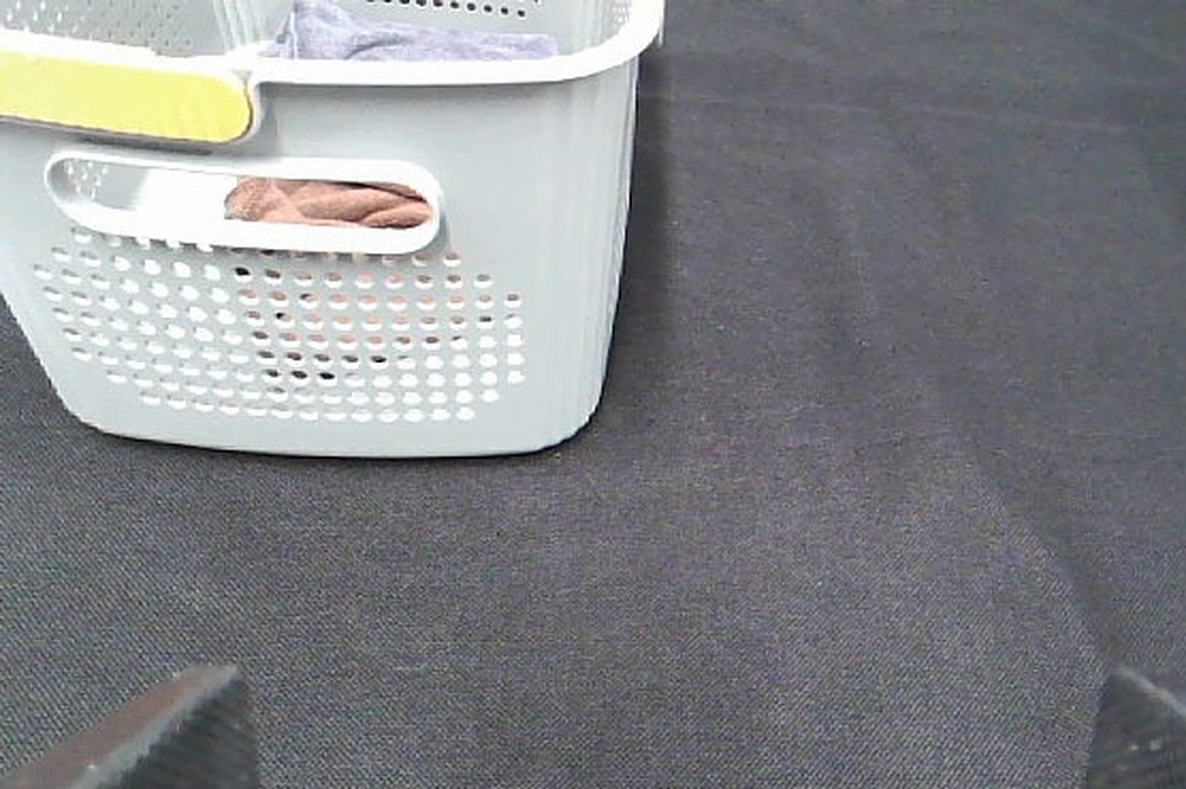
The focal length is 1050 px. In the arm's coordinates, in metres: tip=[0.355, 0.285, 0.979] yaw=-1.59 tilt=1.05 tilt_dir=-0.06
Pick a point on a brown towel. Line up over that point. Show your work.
Brown towel: pixel (331, 205)
Spot straight below the gripper: below the picture
Error right in the picture: about -0.117 m
Error up in the picture: about 0.276 m
Picture right, in the arm's axes = (cos(yaw), sin(yaw)) = (cos(-1.59), sin(-1.59)) = (-0.019, -1.000)
Picture up, in the arm's axes = (-sin(yaw), cos(yaw)) = (1.000, -0.019)
Move = error right * picture right + error up * picture up = -0.117 * (-0.019, -1.000) + 0.276 * (1.000, -0.019) = (0.278, 0.112) m
New position = tip + move = (0.355, 0.285) + (0.278, 0.112) = (0.633, 0.397) m
Distance to move = sqrt(0.278^2 + 0.112^2) = 0.300 m
Lined up already (within 0.02 m)? 0.300 >= 0.02, so no
